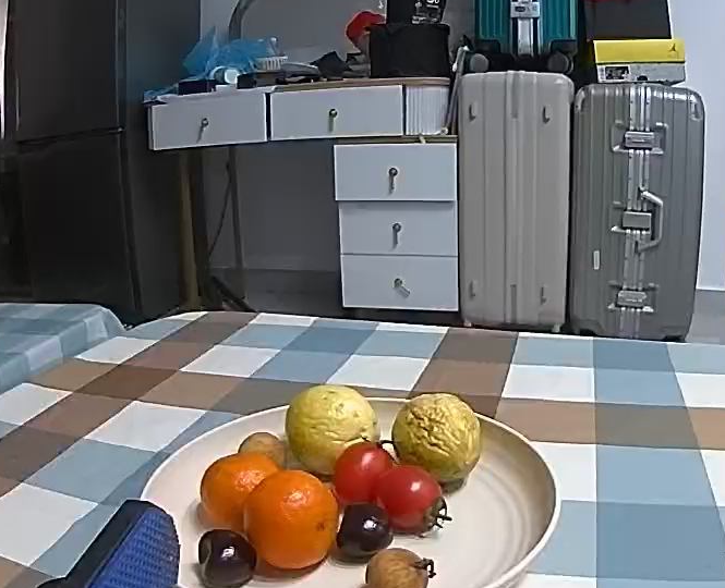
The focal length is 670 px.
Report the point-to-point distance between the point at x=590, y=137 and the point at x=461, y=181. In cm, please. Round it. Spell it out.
Thirty-seven centimetres
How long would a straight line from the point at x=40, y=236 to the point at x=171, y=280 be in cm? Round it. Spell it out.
Fifty-five centimetres
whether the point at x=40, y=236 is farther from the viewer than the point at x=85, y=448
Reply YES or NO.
YES
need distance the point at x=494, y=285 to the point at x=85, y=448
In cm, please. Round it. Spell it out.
One hundred fifty-three centimetres
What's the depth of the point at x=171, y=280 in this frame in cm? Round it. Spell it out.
Two hundred twenty-nine centimetres
